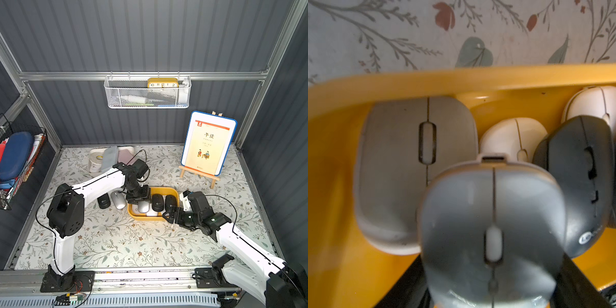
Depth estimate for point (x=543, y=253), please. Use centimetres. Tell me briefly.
Close to 5.7 cm.
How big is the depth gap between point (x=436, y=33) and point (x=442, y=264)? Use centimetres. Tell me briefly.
By about 3.3 cm.
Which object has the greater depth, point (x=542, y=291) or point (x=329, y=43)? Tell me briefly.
Point (x=329, y=43).
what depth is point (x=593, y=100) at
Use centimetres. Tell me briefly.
Close to 10.4 cm.
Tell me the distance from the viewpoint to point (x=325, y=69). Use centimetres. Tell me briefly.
9.7 cm.
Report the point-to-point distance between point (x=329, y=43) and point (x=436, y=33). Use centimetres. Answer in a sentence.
I get 5.0 cm.
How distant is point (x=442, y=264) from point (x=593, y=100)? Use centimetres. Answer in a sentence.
It comes to 12.6 cm.
